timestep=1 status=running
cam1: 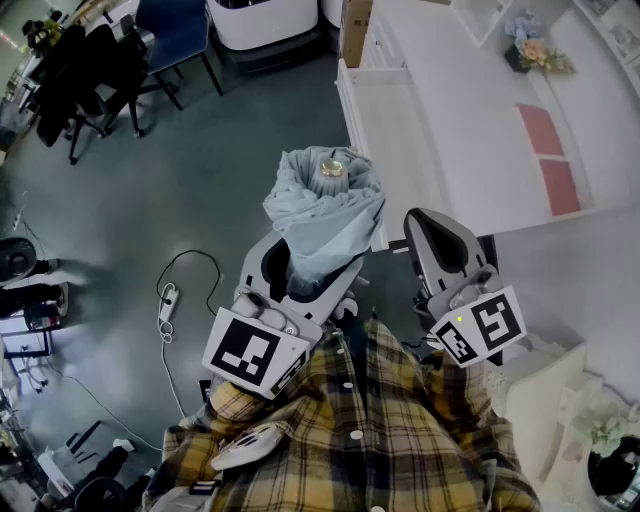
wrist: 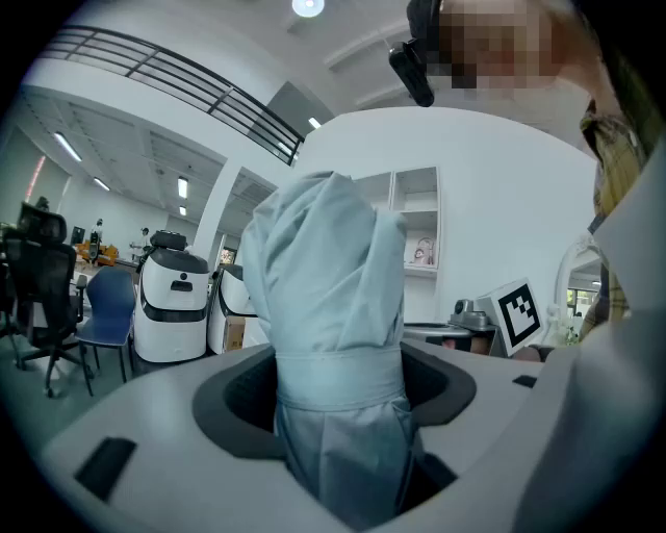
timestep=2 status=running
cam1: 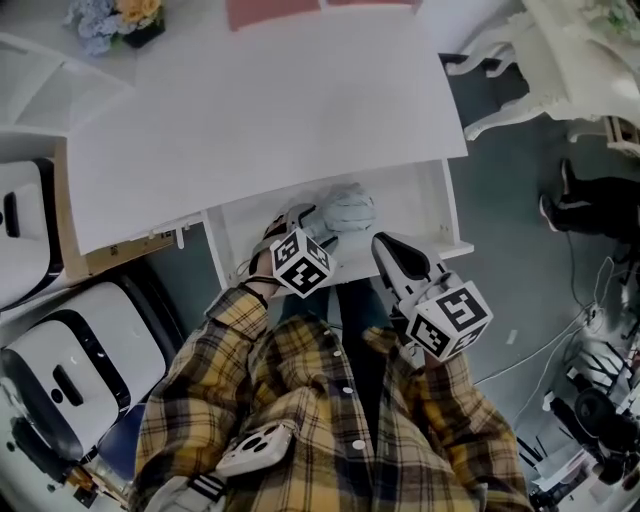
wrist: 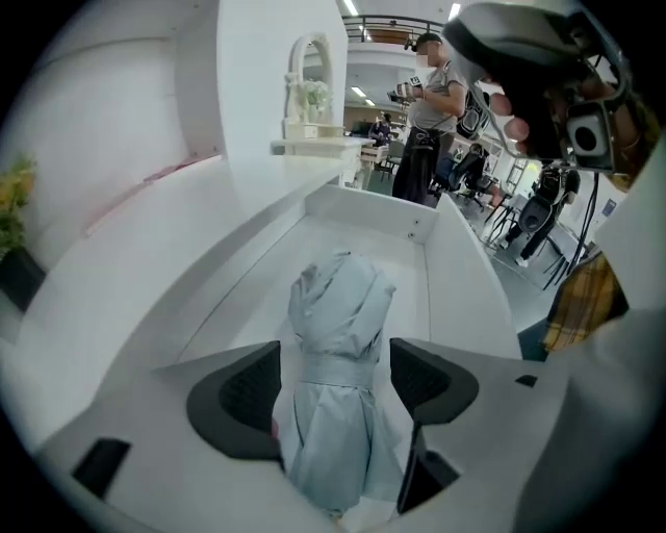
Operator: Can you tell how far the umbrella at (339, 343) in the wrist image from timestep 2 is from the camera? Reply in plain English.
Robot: In camera coordinates, the umbrella at (339, 343) in the wrist image from timestep 2 has a depth of 0.103 metres.
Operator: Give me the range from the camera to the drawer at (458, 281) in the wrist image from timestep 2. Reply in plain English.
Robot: The distance between the lens and the drawer at (458, 281) in the wrist image from timestep 2 is 0.156 metres.
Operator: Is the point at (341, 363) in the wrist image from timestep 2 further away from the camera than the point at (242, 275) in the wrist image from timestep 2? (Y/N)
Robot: N
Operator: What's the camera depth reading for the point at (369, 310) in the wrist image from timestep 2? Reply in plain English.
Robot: Along the camera's viewing axis, the point at (369, 310) in the wrist image from timestep 2 is 0.123 metres out.
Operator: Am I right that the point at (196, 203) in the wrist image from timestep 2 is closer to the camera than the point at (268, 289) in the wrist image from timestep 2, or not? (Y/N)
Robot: Y
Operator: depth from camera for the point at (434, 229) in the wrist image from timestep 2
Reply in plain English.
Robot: The range from the camera to the point at (434, 229) in the wrist image from timestep 2 is 0.274 metres.
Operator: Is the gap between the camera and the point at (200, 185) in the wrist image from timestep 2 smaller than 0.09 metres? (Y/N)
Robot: N
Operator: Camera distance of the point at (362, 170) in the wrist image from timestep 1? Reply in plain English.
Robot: The distance between the lens and the point at (362, 170) in the wrist image from timestep 1 is 1.303 metres.
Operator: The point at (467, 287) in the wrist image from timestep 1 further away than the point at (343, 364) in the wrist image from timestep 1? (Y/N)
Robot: Y
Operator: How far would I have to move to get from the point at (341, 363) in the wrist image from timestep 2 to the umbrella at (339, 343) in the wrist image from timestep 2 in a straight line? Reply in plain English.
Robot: From the point at (341, 363) in the wrist image from timestep 2 to the umbrella at (339, 343) in the wrist image from timestep 2 it is 0.014 metres.
